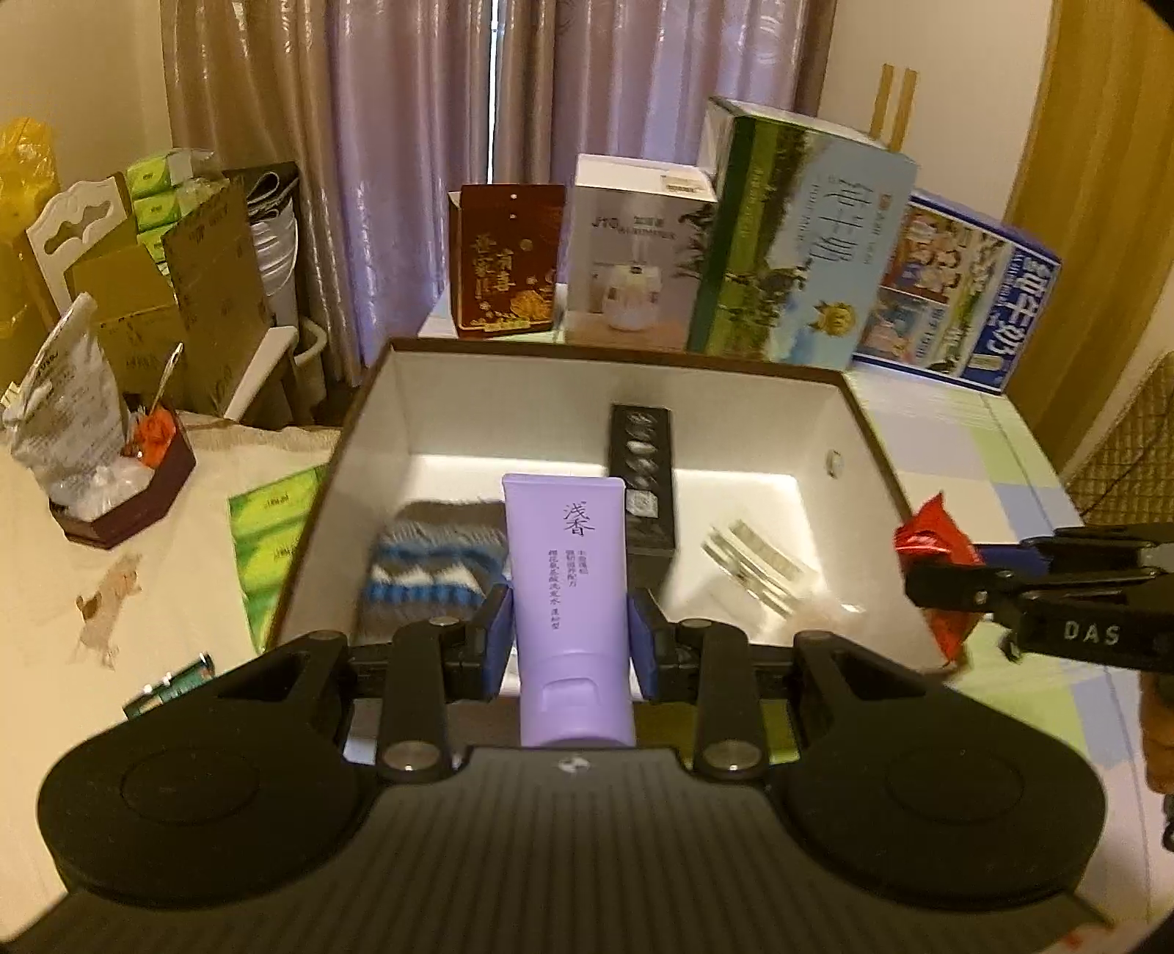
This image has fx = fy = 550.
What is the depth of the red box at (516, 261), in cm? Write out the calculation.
Actual size: about 11.1 cm
Edges: (448, 261), (558, 261)
Size in pixels = 558 - 448 = 110 px
Distance from the camera = focal length * actual size / size in pixels = 550 * 11.1 / 110 = 55.5 cm
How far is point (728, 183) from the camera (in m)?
0.444
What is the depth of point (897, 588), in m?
0.292
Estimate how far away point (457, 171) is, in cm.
128.6
